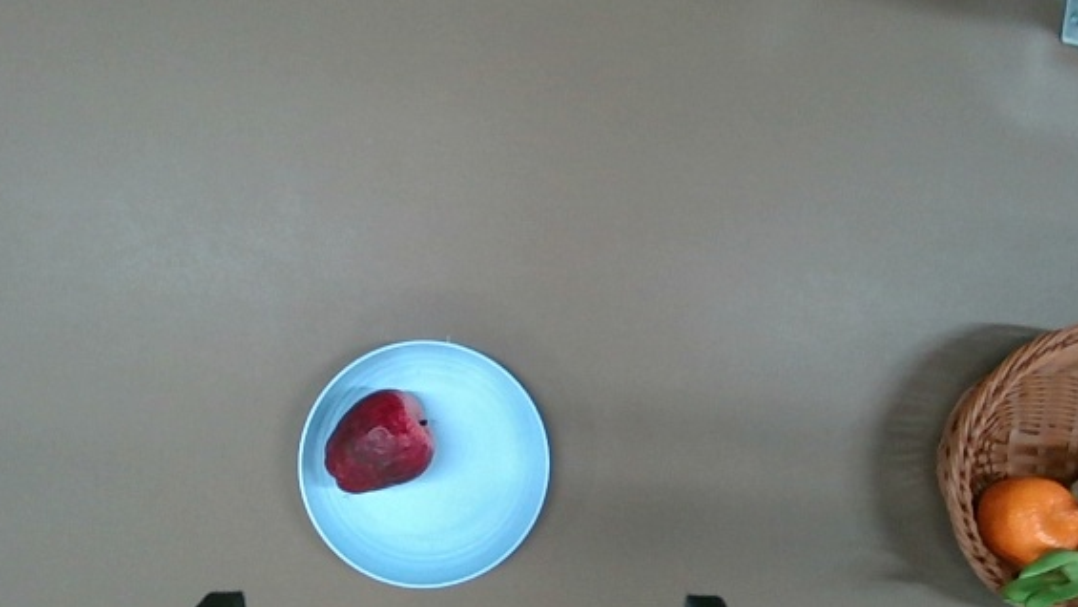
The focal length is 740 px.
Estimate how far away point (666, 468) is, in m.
0.627
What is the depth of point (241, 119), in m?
0.589
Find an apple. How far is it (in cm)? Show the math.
Location: (380, 439)
Endpoints: (325, 465), (426, 421)
Apparent size = sqrt((426 - 325)^2 + (465 - 421)^2) = 110 px
Real size: about 8.2 cm
Depth = focal length * real size / apparent size = 740 * 8.2 / 110 = 55.2 cm
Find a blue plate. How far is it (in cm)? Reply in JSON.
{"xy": [468, 506], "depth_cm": 60.4}
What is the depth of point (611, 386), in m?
0.621
